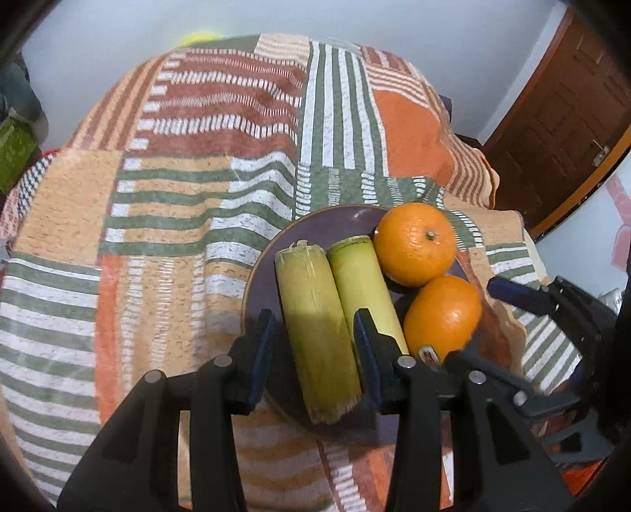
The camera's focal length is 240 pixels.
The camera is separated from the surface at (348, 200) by 9.3 in.
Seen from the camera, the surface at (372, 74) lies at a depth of 12.9 in.
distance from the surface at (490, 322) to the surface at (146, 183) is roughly 13.8 in
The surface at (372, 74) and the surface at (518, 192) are 71.6 in apart.
